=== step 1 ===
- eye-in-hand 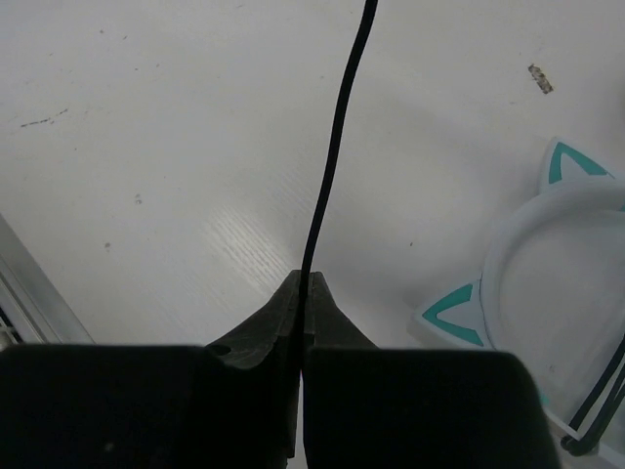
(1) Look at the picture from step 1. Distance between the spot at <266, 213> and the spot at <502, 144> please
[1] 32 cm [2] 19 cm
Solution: [2] 19 cm
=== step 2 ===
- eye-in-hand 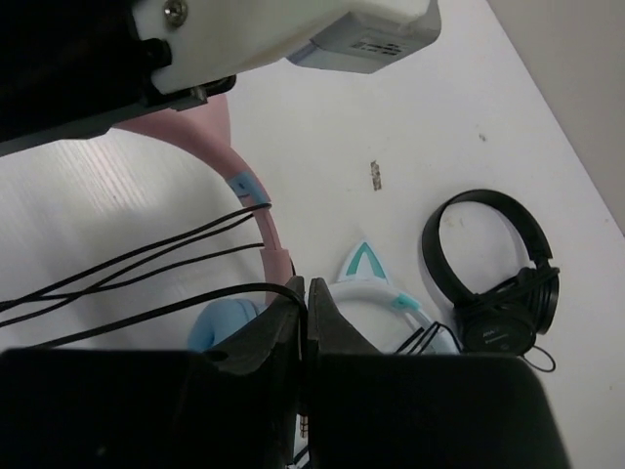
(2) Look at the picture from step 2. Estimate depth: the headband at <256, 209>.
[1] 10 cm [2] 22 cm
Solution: [2] 22 cm
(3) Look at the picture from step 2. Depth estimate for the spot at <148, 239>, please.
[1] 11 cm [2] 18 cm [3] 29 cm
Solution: [3] 29 cm
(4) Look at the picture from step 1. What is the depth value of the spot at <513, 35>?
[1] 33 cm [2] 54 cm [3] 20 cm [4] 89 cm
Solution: [1] 33 cm
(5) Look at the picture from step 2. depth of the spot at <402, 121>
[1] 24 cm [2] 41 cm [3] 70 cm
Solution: [2] 41 cm
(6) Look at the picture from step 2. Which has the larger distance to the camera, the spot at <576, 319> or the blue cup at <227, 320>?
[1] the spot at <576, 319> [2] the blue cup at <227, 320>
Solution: [1] the spot at <576, 319>
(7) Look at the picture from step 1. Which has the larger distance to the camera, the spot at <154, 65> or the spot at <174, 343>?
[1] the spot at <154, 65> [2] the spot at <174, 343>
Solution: [1] the spot at <154, 65>
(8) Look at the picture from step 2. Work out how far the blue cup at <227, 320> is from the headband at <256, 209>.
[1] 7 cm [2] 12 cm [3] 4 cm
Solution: [1] 7 cm
